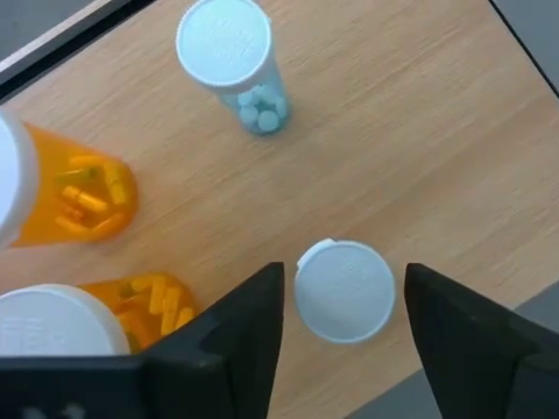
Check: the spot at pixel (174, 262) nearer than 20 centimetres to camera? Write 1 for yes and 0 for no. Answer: 1
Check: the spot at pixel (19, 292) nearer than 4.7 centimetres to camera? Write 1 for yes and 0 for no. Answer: 0
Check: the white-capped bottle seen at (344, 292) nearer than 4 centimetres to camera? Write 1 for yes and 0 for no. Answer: 0
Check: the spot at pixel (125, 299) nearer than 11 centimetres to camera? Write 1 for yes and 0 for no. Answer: 0
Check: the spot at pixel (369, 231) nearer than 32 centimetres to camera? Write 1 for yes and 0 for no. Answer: 1
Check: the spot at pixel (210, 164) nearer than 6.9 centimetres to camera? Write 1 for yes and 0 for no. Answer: 0
